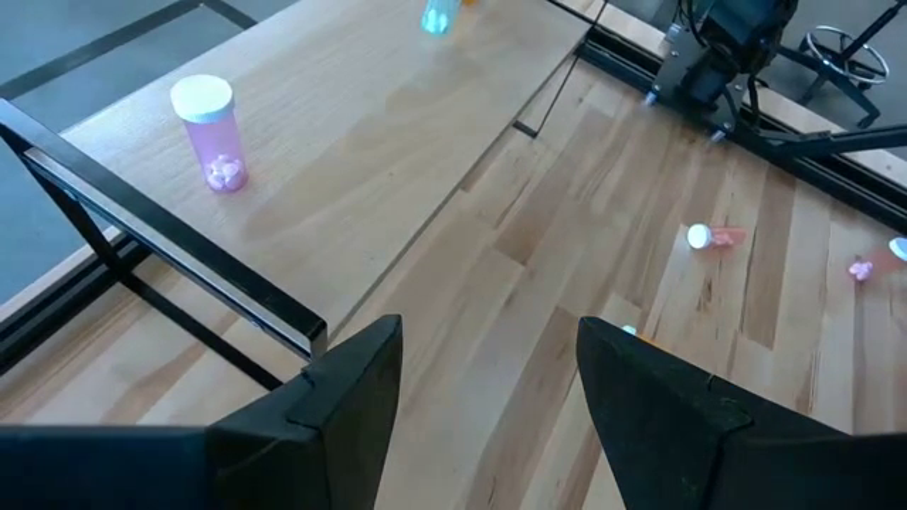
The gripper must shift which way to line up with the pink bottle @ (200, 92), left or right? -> left
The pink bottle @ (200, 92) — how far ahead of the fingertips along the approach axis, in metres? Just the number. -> 0.130
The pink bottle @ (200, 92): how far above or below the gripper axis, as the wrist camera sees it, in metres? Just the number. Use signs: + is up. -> +0.056
